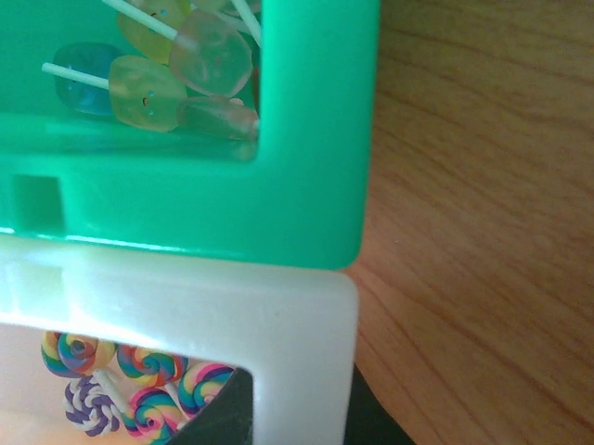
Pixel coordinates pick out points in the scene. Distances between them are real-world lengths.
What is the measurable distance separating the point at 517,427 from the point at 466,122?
0.06 meters

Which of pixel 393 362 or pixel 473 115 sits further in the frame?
pixel 393 362

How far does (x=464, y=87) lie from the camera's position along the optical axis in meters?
0.07

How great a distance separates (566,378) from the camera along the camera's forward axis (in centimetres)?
6.6

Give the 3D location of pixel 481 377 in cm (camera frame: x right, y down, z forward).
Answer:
(4.0, 3.4, 7.9)

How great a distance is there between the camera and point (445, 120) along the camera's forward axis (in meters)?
0.08

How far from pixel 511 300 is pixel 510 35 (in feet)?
0.17

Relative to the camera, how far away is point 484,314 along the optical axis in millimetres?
77

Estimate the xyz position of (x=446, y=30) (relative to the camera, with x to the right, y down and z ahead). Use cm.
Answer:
(3.2, -4.1, 7.6)

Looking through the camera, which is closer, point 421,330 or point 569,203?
point 569,203

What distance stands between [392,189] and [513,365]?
0.05m

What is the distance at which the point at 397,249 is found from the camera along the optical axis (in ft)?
0.30

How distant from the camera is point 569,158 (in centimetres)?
6.2

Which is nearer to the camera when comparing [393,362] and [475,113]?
[475,113]

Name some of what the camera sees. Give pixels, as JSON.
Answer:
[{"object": "candies", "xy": [153, 365]}]

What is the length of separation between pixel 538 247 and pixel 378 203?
3.8 cm

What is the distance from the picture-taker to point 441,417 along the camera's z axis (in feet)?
0.29

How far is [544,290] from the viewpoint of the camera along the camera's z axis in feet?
0.22
